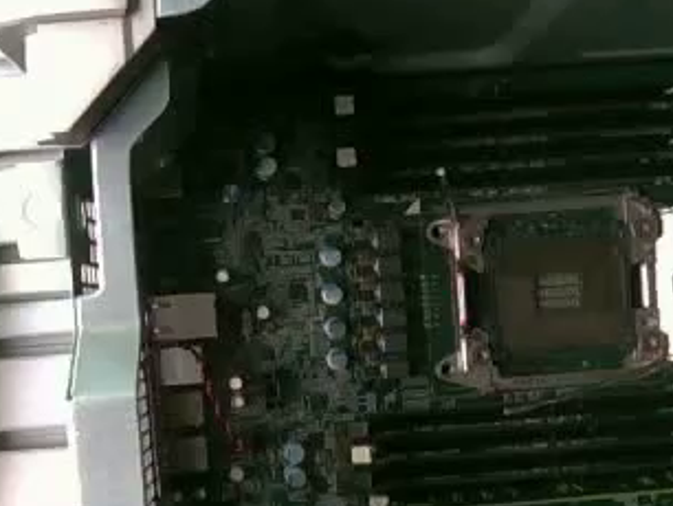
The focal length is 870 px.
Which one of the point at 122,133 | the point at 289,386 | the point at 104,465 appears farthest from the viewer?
the point at 289,386

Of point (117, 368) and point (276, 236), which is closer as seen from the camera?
point (117, 368)

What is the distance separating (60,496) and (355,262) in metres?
0.159

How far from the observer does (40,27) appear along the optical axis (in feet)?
0.676

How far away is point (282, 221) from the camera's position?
353 millimetres

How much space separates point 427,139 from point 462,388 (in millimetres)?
101

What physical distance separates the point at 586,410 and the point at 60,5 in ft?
0.833

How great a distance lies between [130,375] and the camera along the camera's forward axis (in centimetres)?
20.2

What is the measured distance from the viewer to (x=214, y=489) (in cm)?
33.9

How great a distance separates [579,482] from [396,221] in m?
0.130

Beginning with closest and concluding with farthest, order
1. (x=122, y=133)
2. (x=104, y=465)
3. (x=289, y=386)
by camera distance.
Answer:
(x=104, y=465), (x=122, y=133), (x=289, y=386)

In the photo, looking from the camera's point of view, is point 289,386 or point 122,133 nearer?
point 122,133

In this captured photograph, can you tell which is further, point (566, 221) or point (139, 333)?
point (566, 221)

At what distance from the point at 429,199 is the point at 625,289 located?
0.288ft

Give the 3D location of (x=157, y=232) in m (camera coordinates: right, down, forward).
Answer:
(-0.073, -0.008, 0.350)

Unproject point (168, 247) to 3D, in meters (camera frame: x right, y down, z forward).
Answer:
(-0.068, -0.002, 0.350)

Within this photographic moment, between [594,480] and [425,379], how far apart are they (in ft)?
0.263

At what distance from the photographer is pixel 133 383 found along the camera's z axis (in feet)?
0.657

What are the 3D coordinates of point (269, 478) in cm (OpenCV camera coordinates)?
(-2.7, 9.2, 34.5)

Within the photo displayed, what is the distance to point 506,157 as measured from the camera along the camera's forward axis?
0.359m

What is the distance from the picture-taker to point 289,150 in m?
0.354

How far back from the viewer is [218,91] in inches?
13.89

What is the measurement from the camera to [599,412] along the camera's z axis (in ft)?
1.158
